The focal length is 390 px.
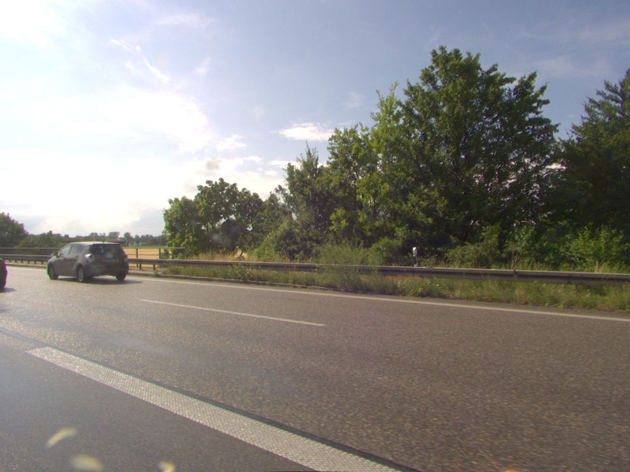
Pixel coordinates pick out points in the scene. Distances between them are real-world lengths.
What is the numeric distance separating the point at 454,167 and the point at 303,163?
8.34m

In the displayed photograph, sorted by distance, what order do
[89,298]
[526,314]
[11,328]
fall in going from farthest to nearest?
[89,298] > [526,314] > [11,328]

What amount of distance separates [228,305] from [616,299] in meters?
9.04

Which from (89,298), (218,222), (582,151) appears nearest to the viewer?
(89,298)

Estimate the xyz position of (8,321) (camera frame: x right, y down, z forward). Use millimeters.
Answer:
(-6044, 1619, 7476)

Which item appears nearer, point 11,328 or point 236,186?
point 11,328

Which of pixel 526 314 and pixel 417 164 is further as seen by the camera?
pixel 417 164

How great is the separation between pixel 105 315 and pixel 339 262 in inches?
271

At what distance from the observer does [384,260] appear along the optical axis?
603 inches

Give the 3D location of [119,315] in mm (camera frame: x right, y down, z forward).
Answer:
(-4102, 1600, 7998)

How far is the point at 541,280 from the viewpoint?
1009 centimetres

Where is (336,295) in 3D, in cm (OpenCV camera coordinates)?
(62, 169, 1139)

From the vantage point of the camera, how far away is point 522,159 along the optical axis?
55.1 feet

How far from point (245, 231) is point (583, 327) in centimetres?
2378

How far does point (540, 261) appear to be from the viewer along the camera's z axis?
41.2 ft

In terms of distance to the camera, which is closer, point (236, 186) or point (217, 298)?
point (217, 298)

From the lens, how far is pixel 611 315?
321 inches

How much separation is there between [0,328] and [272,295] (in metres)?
6.35

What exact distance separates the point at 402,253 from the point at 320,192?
17.5 ft

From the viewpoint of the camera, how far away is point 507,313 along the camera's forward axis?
8.43 meters

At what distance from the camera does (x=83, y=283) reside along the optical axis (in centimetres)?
1476

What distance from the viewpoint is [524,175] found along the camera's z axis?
539 inches

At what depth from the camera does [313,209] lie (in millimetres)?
19201
